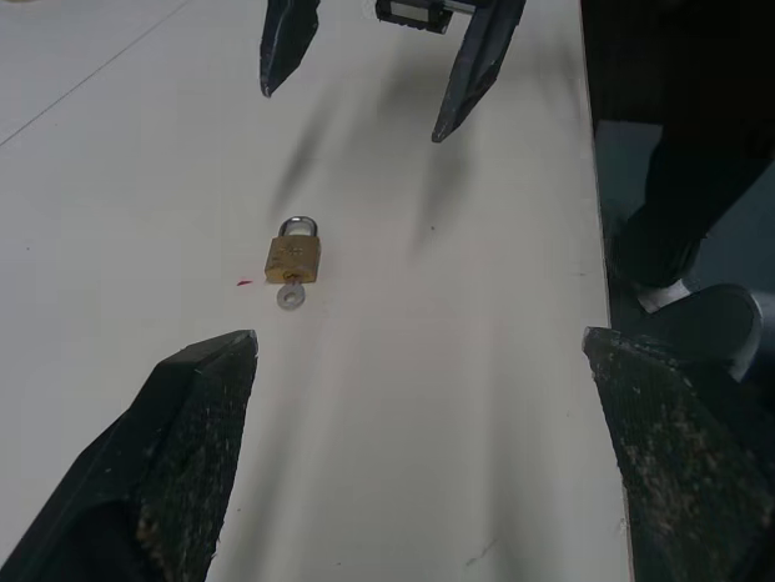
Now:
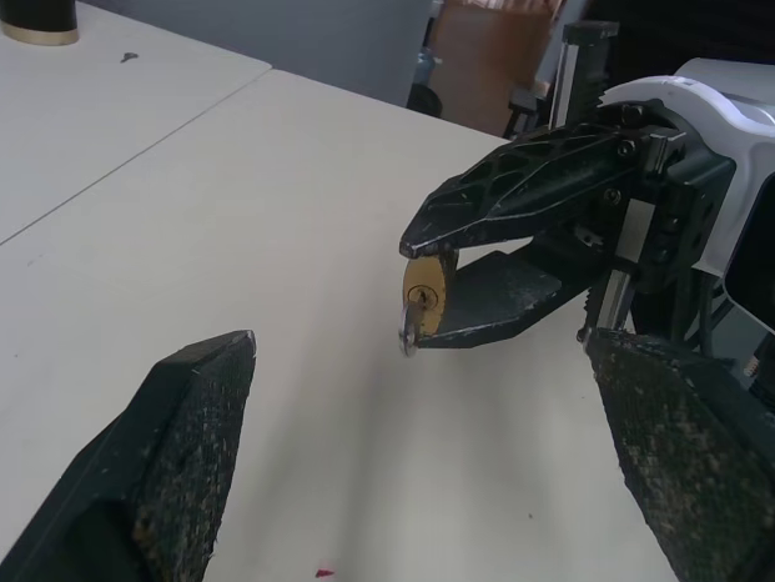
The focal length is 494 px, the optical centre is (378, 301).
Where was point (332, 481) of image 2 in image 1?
[258, 229]
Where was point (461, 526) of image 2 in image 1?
[369, 243]
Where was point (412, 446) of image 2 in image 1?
[333, 199]
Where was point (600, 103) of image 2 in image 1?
out of view
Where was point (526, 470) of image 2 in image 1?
[441, 200]
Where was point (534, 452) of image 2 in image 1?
[453, 187]
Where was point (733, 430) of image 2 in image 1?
on the gripper
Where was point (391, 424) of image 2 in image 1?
[316, 188]
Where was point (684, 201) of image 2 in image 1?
out of view
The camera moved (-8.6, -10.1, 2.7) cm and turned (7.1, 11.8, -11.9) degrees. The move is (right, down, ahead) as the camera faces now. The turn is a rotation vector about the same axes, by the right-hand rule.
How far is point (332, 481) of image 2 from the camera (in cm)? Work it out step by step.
Match in image 1: (258, 229)
Lens distortion: small
With the camera's turn undone = (258, 229) rotated by (-7.1, -11.8, 11.9) degrees = (159, 252)
Disparity in y = 252 - 481 = -229 px
Pixels from centre = 252 - 301 = -49 px
Depth = (focal length * move down - pixels from centre * move ahead) / disparity = (494 * (-10.1) - (-49) * 2.7) / (-229) = (-4989.4 - (-132.3)) / (-229) = -4857.1 / (-229) = 21.2 cm
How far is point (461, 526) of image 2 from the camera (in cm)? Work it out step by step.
Match in image 1: (369, 243)
Lens distortion: small
With the camera's turn undone = (369, 243) rotated by (-7.1, -11.8, 11.9) degrees = (273, 292)
Disparity in y = 292 - 526 = -234 px
Pixels from centre = 292 - 301 = -9 px
Depth = (focal length * move down - pixels from centre * move ahead) / disparity = (494 * (-10.1) - (-9) * 2.7) / (-234) = (-4989.4 - (-24.3)) / (-234) = -4965.1 / (-234) = 21.2 cm
